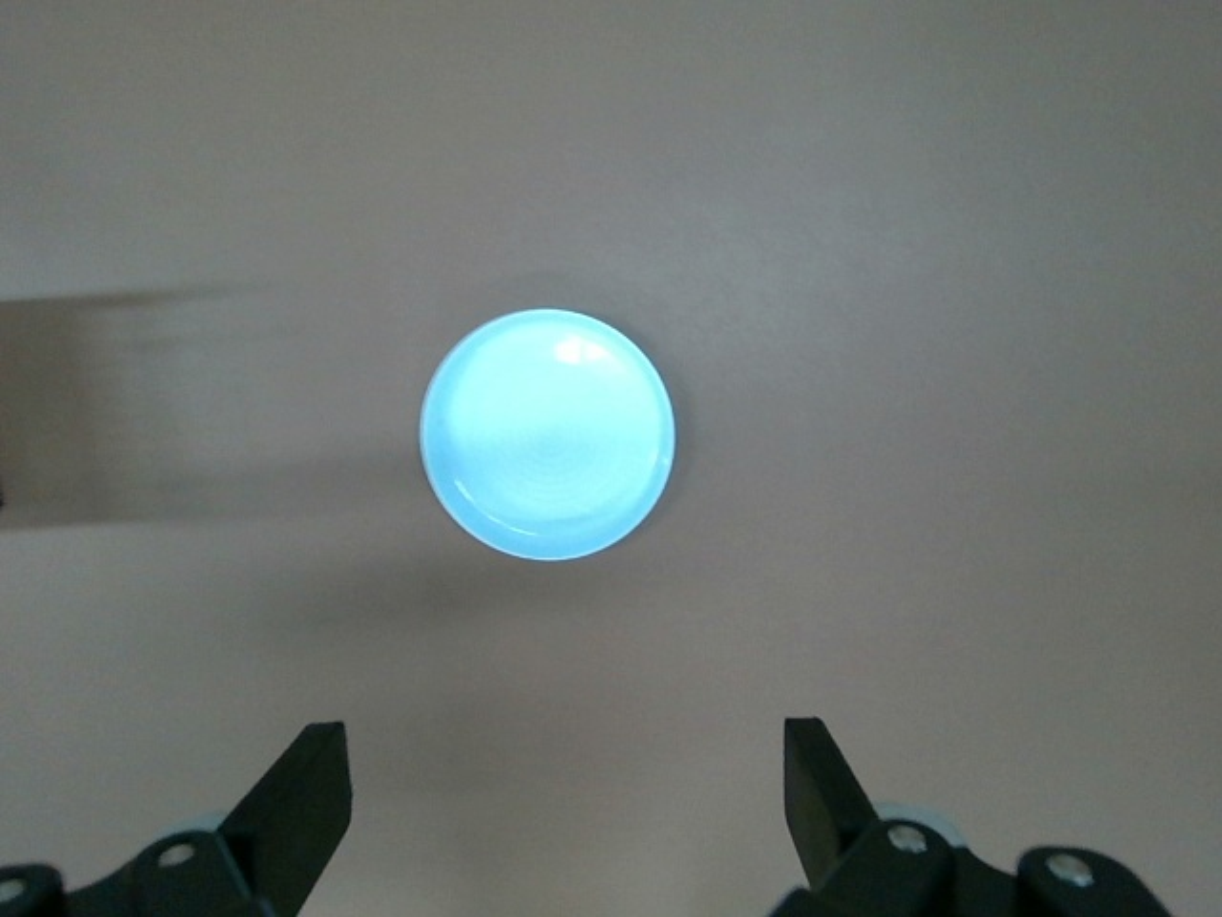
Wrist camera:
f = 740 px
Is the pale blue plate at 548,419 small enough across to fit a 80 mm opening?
No
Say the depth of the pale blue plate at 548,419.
55.6 cm
